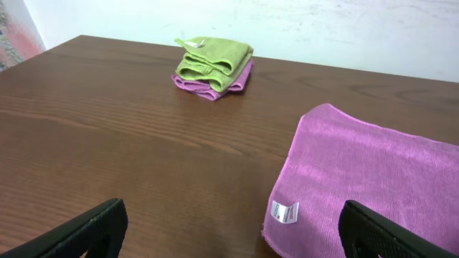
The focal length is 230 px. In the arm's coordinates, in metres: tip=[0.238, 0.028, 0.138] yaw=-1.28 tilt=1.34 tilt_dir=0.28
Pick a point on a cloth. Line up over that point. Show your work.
Cloth: at (376, 165)
Spot straight below the gripper: below the image
Gap right in the image: about 0.215 m
Gap up in the image: about 0.167 m
Image right, in the arm's axes = (cos(yaw), sin(yaw)) = (cos(-1.28), sin(-1.28)) = (0.287, -0.958)
Image up, in the arm's axes = (-sin(yaw), cos(yaw)) = (0.958, 0.287)
Move = gap right * image right + gap up * image up = 0.215 * (0.287, -0.958) + 0.167 * (0.958, 0.287) = (0.222, -0.158) m
Target = tip + move = (0.238, 0.028) + (0.222, -0.158) = (0.460, -0.130) m
Distance to move = sqrt(0.222^2 + (-0.158)^2) = 0.272 m
Lined up before the move (within 0.02 m)? 0.272 >= 0.02, so no
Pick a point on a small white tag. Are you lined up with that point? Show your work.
Small white tag: at (284, 213)
Spot straight below the gripper: below the image
Gap right in the image: about 0.070 m
Gap up in the image: about 0.091 m
Image right, in the arm's axes = (cos(yaw), sin(yaw)) = (cos(-1.28), sin(-1.28)) = (0.287, -0.958)
Image up, in the arm's axes = (-sin(yaw), cos(yaw)) = (0.958, 0.287)
Move = gap right * image right + gap up * image up = 0.070 * (0.287, -0.958) + 0.091 * (0.958, 0.287) = (0.107, -0.041) m
Target = tip + move = (0.238, 0.028) + (0.107, -0.041) = (0.345, -0.013) m
Distance to move = sqrt(0.107^2 + (-0.041)^2) = 0.115 m
Lined up (within 0.02 m)? 0.115 >= 0.02, so no
